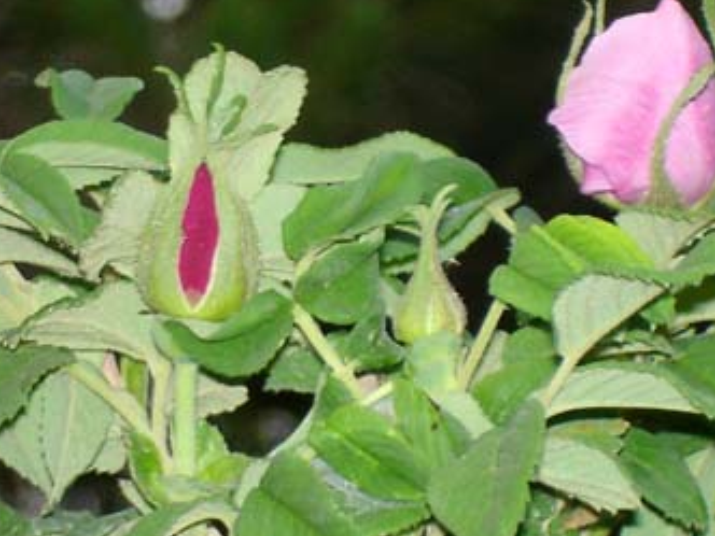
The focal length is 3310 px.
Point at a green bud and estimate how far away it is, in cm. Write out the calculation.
Position in the image: (199, 248)
Opposite edges: (194, 317), (205, 160)
Span in the image = sqrt((205 - 194)^2 + (317 - 160)^2) = 157 px
Physical span ≈ 1.8 cm
Depth = focal length * physical span / span in the image = 3310 * 1.8 / 157 = 37.9 cm
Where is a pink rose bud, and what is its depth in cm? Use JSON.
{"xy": [642, 108], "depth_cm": 38.7}
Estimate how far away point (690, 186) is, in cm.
38.7
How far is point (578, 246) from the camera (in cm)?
37.6
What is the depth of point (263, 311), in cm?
36.9
